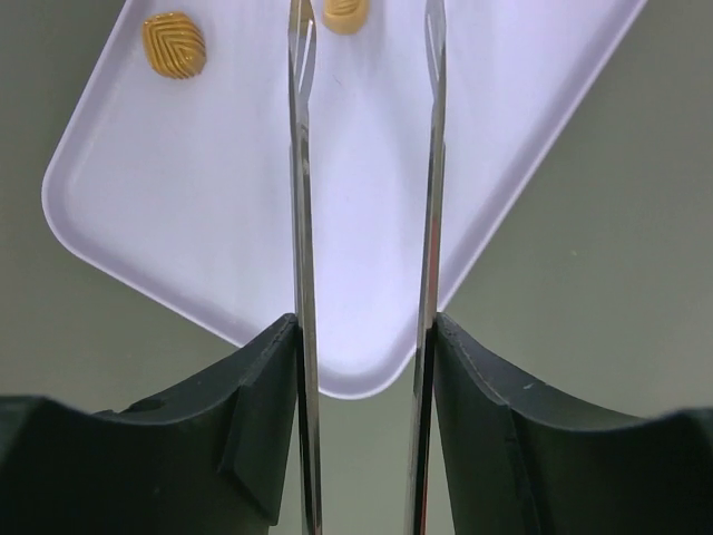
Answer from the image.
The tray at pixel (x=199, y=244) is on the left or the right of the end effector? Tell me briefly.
Confirmed: left.
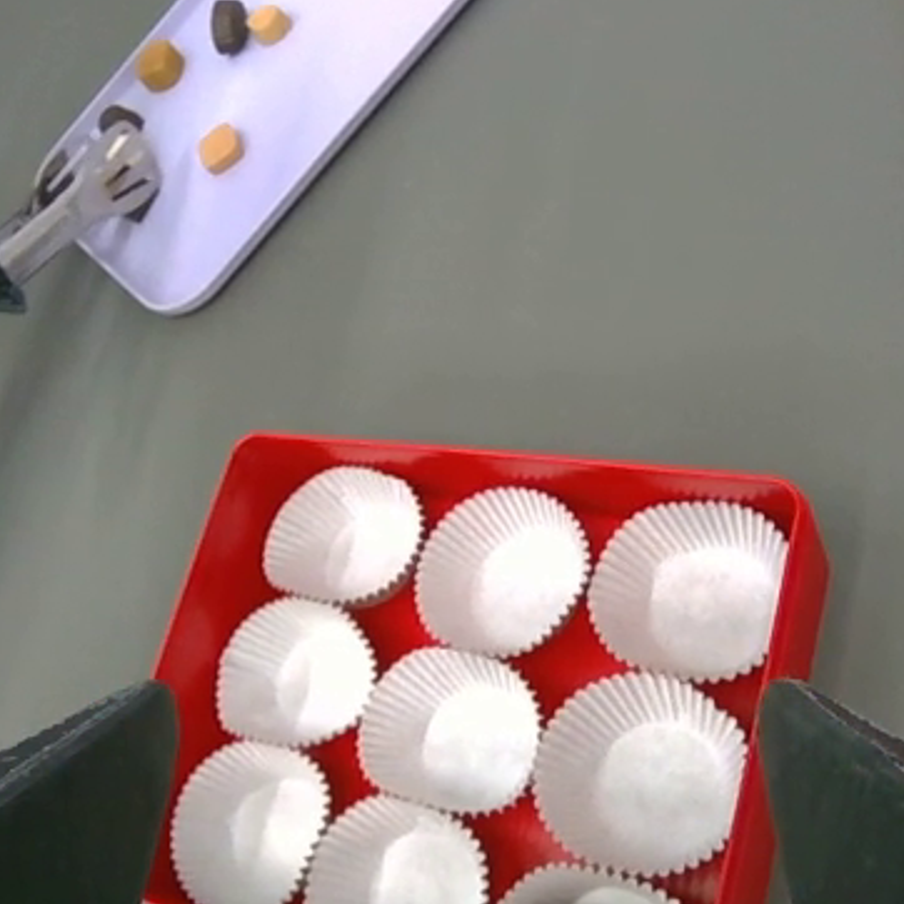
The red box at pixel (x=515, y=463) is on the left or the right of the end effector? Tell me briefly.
Confirmed: right.
